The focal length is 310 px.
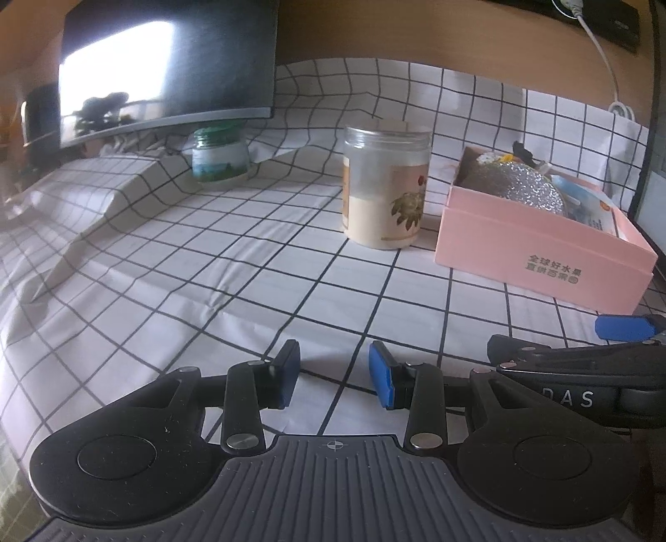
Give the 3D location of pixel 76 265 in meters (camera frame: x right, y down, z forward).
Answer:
(-0.269, -0.011, 0.244)

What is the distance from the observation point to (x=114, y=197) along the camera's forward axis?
0.313 metres

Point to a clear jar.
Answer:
(385,188)

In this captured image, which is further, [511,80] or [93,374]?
[511,80]

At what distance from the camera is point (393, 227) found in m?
0.251

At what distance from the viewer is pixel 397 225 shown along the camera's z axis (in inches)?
9.84

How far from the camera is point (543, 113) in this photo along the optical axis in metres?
0.333

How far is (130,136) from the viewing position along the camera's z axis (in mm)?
509

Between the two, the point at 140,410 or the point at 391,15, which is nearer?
the point at 140,410

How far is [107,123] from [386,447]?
29.88 inches

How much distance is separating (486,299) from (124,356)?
255 millimetres

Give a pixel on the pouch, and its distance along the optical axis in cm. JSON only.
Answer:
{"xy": [520, 188], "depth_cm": 23.3}

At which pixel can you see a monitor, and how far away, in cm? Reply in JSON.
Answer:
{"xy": [167, 71], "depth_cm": 38.2}

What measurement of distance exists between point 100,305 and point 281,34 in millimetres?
498

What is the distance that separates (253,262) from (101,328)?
5.28 inches

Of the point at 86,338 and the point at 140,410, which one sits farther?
the point at 86,338

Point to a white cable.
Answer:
(604,54)

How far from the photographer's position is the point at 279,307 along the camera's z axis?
0.674ft

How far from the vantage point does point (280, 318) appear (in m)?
0.196

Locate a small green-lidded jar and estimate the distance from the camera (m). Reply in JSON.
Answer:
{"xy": [219, 156], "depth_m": 0.356}

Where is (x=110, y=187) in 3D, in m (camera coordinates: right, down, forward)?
(-0.306, -0.121, 0.334)

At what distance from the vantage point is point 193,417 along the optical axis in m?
0.069
